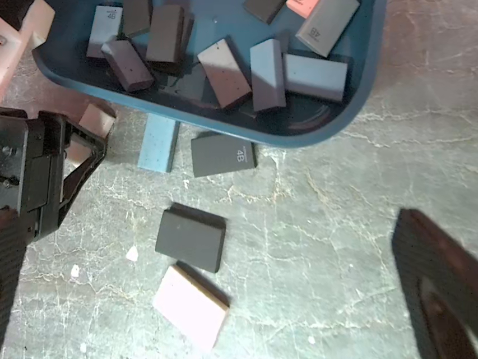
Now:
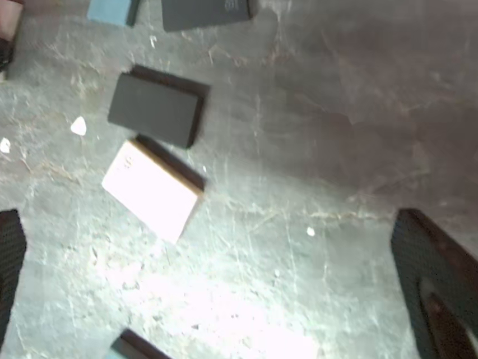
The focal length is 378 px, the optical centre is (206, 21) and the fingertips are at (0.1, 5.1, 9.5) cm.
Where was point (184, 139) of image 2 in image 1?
[212, 264]
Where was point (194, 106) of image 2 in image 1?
[219, 237]
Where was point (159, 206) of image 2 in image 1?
[197, 320]
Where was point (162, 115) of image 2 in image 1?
[195, 244]
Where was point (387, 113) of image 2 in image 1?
[360, 240]
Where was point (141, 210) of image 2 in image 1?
[182, 324]
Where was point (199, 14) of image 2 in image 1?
[219, 163]
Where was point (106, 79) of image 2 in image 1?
[152, 214]
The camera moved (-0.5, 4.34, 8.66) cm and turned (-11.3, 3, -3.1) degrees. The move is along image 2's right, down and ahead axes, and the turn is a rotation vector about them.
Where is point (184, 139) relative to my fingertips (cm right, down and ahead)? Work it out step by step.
Same point in image 1: (212, 264)
Lens distortion: small, but non-square pixels can throw off triangulation
Depth ≈ 18.0 cm
Right of the camera ≈ -1.1 cm
Down from the camera ≈ 5.3 cm
From the fingertips = (right, down, depth) - fingertips = (-1.1, 5.3, 18.0) - (0.1, 5.1, 9.5) = (-1.2, 0.2, 8.5) cm
Between the fingers? no
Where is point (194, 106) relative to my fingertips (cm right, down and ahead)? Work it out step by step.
Same point in image 1: (219, 237)
Lens distortion: small, but non-square pixels can throw off triangulation
Depth ≈ 18.2 cm
Right of the camera ≈ -0.6 cm
Down from the camera ≈ 3.8 cm
From the fingertips = (right, down, depth) - fingertips = (-0.6, 3.8, 18.2) - (0.1, 5.1, 9.5) = (-0.7, -1.3, 8.7) cm
Between the fingers? no
